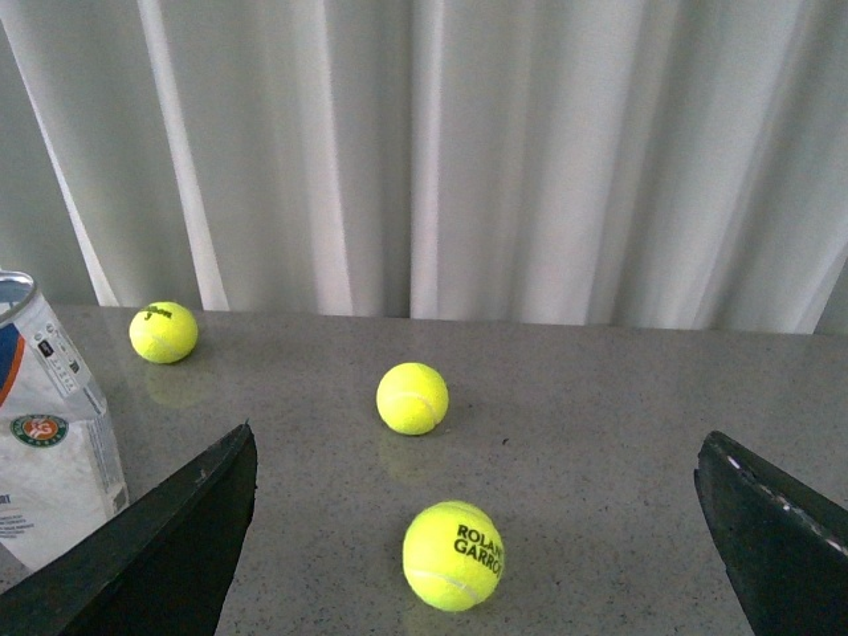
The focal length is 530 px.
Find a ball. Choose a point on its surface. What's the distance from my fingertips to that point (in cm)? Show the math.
Where the fingertips would meet: at (465, 442), depth ≈ 10.0 cm
Ball: at (455, 555), depth ≈ 33.3 cm
Ahead = object depth - fingertip depth = 33.3 - 10.0 = 23.3 cm
Right of the fingertips ≈ 1.1 cm
Down from the fingertips ≈ 12.4 cm
Distance = sqrt(ahead^2 + right^2 + down^2) = sqrt(23.3^2 + 1.1^2 + 12.4^2) = 26.4 cm
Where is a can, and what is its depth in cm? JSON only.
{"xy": [62, 484], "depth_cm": 32.2}
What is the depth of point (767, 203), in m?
0.66
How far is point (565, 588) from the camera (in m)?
0.38
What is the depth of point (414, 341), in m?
0.68
